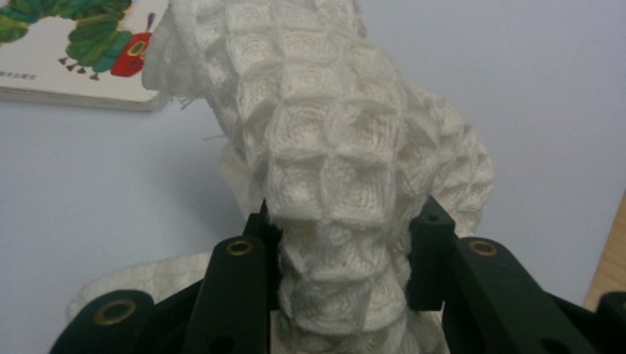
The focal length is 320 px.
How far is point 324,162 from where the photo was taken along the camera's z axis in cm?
6.5

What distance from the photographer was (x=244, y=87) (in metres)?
0.07

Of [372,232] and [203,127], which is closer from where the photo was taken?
[372,232]

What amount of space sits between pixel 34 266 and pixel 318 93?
0.19m

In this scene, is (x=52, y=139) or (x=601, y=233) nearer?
(x=601, y=233)

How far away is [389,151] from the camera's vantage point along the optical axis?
67 millimetres

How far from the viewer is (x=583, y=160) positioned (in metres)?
0.19

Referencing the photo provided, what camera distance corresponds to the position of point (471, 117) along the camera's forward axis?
202mm

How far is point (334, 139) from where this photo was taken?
0.212 feet

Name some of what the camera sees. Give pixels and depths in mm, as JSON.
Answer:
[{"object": "cloth", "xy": [332, 148], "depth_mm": 65}, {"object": "book", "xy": [73, 50], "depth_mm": 223}]

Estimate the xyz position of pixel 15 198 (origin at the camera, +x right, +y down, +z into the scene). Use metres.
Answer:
(-0.173, 0.013, 0.186)

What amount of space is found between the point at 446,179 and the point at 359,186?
0.147 ft

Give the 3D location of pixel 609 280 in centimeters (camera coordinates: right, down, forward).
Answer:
(14.6, 5.1, 15.7)

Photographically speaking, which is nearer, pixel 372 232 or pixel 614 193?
pixel 372 232

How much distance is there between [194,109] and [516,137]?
0.668 ft

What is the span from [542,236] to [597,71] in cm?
13.4

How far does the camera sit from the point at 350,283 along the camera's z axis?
0.07 m

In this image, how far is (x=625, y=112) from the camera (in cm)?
20.0
